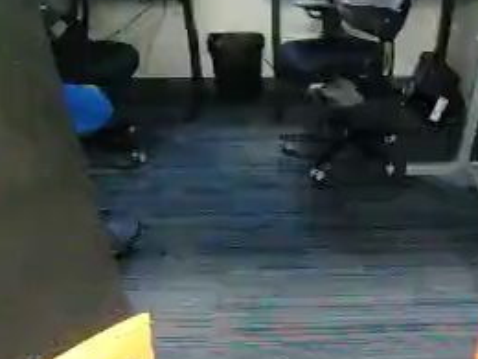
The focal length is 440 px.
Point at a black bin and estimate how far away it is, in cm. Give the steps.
Pixel: (238, 50)
Edge pixels: (214, 67), (260, 67)
Span in pixels = 260 − 214 = 46 px
Physical span ≈ 30.8 cm
Distance = focal length × physical span ÷ span in pixels = 440 × 30.8 ÷ 46 = 294.6 cm
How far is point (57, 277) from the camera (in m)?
0.79
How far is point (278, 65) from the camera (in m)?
2.06
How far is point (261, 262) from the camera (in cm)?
164.0
